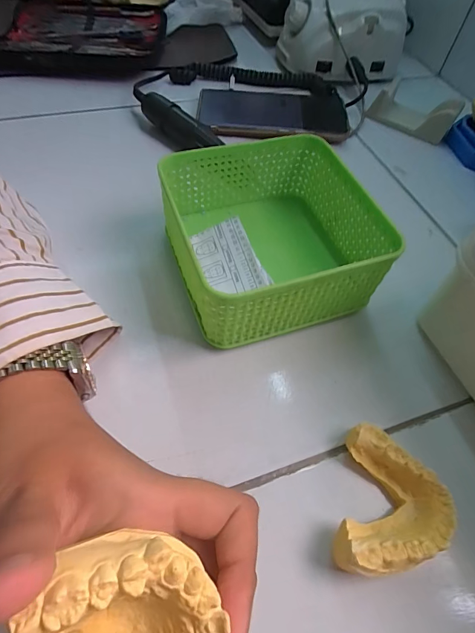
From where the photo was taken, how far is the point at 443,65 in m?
0.480

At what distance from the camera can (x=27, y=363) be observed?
162 mm

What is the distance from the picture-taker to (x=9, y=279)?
18.5cm

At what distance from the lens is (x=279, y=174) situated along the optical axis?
11.63 inches

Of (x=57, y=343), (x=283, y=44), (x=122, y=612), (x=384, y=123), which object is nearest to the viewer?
(x=122, y=612)

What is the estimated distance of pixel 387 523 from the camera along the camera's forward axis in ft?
0.607

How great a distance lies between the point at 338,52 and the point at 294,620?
21.03 inches

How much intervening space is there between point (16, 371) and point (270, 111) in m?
0.387

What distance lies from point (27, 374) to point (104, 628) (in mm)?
102

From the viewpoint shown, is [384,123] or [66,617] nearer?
[66,617]

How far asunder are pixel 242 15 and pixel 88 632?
2.250 feet

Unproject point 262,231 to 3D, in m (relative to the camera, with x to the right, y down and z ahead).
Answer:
(0.023, -0.078, 0.328)

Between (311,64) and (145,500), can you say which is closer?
(145,500)

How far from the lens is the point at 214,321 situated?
8.43 inches

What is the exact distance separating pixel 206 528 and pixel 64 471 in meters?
0.054

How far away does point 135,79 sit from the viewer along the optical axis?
1.339ft

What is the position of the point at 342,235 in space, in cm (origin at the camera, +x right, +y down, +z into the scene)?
(8.1, -6.2, 27.6)

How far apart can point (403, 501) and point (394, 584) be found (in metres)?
0.039

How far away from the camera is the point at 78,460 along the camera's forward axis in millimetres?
130

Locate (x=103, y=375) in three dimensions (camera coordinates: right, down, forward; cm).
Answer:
(-8.5, 3.7, 22.7)

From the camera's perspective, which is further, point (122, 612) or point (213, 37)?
point (213, 37)

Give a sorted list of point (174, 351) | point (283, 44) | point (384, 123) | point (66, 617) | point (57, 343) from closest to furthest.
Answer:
point (66, 617) < point (57, 343) < point (174, 351) < point (384, 123) < point (283, 44)

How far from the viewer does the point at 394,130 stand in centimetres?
40.6
